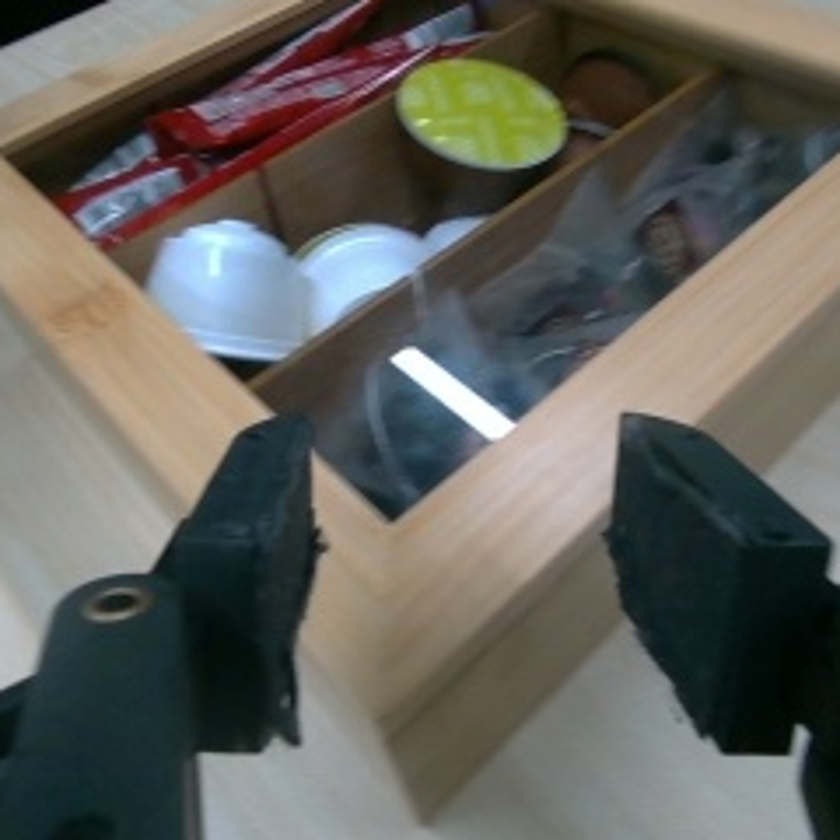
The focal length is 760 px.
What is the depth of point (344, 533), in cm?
13.3
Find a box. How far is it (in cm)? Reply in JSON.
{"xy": [463, 603], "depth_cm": 12.3}
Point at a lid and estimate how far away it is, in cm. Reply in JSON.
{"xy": [477, 110], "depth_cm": 23.7}
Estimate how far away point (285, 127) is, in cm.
23.8
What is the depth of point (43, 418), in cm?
27.6
